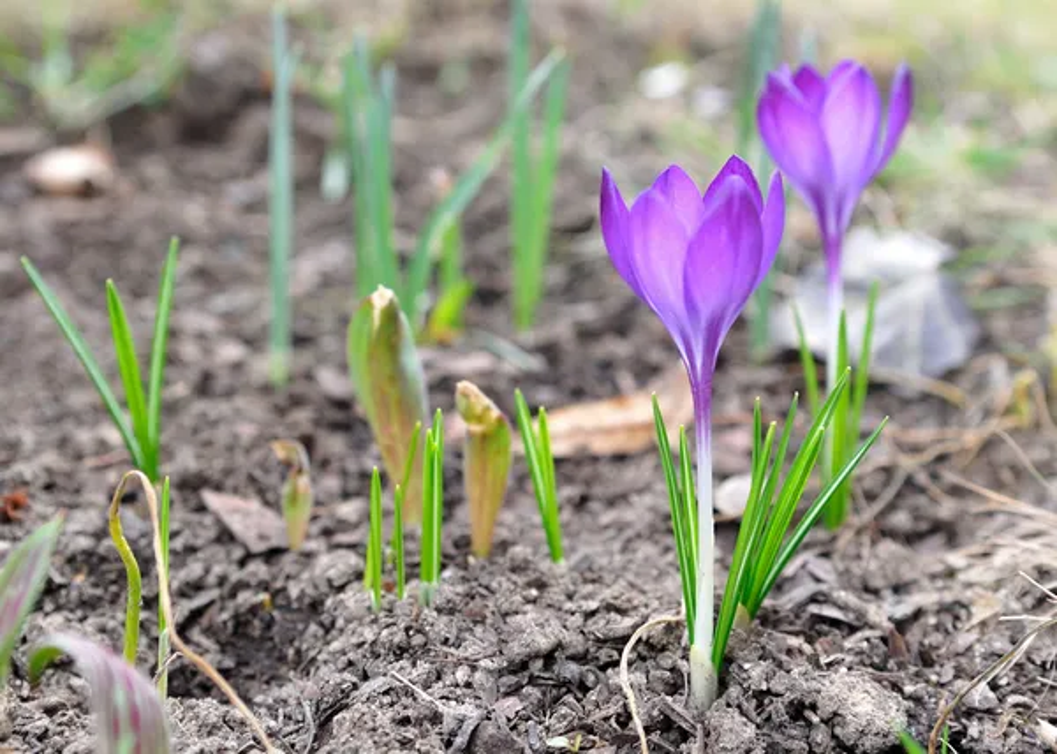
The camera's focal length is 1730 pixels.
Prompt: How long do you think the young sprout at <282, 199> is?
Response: 12 cm

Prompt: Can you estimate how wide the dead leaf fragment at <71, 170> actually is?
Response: 2 cm

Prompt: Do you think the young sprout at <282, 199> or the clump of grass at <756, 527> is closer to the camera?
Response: The clump of grass

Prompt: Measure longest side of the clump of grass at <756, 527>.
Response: 8 cm

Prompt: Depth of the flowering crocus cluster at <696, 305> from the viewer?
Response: 36 cm

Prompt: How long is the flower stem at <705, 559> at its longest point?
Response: 7 cm

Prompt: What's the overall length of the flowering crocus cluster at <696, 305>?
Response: 11 cm

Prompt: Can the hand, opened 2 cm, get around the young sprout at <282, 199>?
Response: Yes

